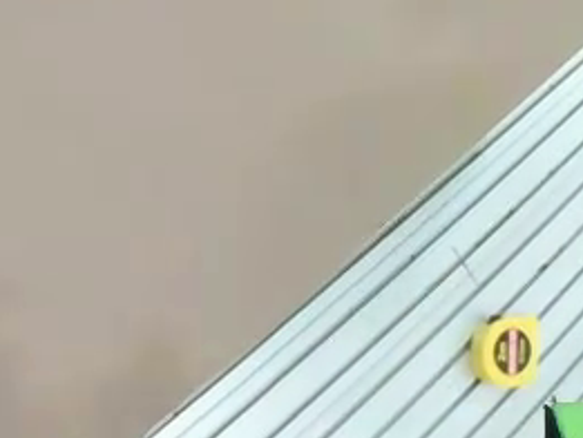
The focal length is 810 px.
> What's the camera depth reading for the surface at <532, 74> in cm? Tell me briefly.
Somewhere near 53.9 cm.
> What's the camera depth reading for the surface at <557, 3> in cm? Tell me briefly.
Somewhere near 55.5 cm.
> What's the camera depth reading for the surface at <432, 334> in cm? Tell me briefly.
Somewhere near 65.4 cm.
